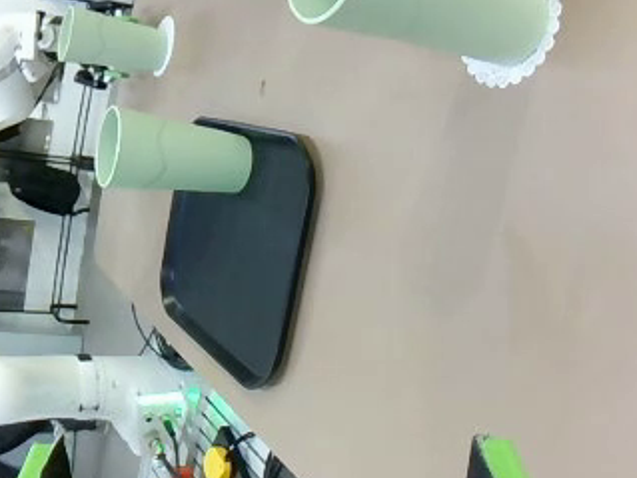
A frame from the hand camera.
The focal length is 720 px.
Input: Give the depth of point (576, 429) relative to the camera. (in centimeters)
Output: It's about 41.2 cm away.
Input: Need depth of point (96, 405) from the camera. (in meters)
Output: The camera is 1.158 m from point (96, 405).
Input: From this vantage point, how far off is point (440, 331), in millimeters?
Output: It's roughly 525 mm from the lens.
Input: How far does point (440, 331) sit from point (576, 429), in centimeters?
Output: Roughly 13.9 cm.
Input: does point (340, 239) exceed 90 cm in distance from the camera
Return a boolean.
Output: False
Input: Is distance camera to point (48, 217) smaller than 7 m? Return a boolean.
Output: True
